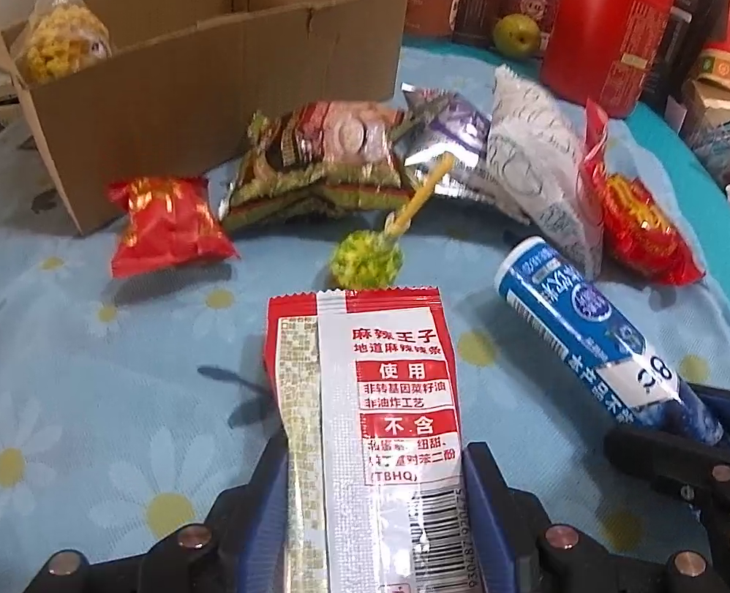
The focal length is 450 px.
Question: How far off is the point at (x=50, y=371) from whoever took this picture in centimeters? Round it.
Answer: The depth is 14 centimetres.

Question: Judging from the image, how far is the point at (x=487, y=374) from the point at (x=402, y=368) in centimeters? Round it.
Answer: My estimate is 5 centimetres.

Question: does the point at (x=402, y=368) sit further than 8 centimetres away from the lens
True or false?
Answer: True

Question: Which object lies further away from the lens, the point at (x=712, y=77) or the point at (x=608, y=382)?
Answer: The point at (x=712, y=77) is the more distant one.

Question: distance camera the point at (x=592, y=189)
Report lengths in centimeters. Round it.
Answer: The point at (x=592, y=189) sits about 19 centimetres away.

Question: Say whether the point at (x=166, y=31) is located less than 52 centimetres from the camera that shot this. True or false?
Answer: True

